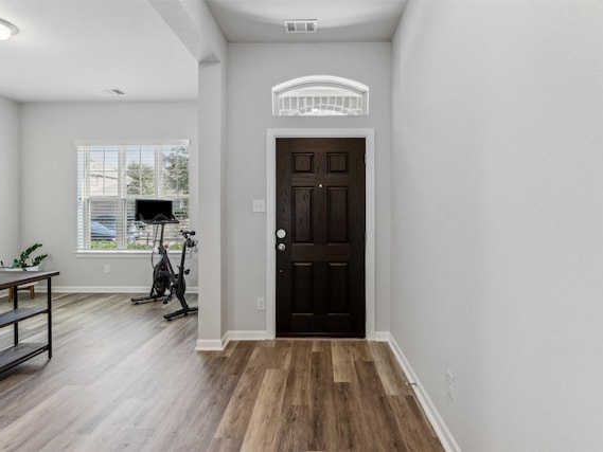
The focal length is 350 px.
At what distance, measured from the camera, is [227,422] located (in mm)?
2101

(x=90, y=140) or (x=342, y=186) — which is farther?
(x=90, y=140)

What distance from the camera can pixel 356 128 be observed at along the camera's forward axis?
11.5 feet

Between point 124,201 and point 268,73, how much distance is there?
139 inches

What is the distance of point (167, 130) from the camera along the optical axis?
18.2 ft

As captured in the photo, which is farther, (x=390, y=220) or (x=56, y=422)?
(x=390, y=220)

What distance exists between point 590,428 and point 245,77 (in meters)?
3.53

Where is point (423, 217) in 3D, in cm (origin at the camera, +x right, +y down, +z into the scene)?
(81, -6, 235)

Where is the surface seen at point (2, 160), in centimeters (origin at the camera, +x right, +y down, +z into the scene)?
(-446, -98, 534)

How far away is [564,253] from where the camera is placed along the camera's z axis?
969mm

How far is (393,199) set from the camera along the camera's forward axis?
3.35 meters

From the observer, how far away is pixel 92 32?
3.47m

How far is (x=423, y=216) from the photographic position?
2.35 m

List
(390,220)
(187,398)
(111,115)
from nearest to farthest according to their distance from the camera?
(187,398) → (390,220) → (111,115)

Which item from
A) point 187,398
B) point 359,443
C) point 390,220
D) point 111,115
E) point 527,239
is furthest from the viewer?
point 111,115

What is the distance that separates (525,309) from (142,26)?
12.5 feet

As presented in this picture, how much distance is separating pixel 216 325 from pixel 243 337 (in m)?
0.36

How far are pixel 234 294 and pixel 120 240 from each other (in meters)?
3.18

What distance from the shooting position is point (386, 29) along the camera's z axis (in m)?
3.26

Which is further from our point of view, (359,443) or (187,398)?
(187,398)

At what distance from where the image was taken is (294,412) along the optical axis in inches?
86.8

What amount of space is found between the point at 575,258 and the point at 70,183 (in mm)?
6497

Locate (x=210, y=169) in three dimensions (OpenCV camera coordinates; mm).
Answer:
(-843, -520, 3288)
